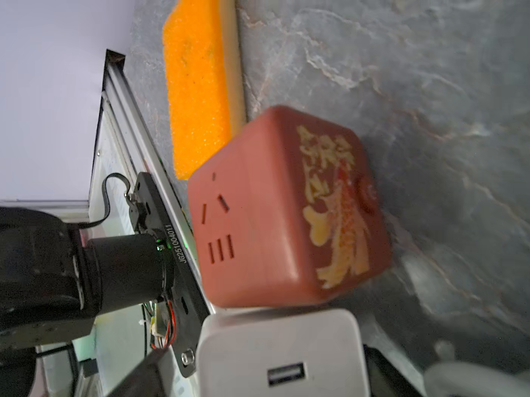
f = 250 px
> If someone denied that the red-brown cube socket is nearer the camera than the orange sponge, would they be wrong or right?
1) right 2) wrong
2
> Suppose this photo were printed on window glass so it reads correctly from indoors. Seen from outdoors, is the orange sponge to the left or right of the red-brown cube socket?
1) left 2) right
2
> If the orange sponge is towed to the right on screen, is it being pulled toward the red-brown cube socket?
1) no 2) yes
2
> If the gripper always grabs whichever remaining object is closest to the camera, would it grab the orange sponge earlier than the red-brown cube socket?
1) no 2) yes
1
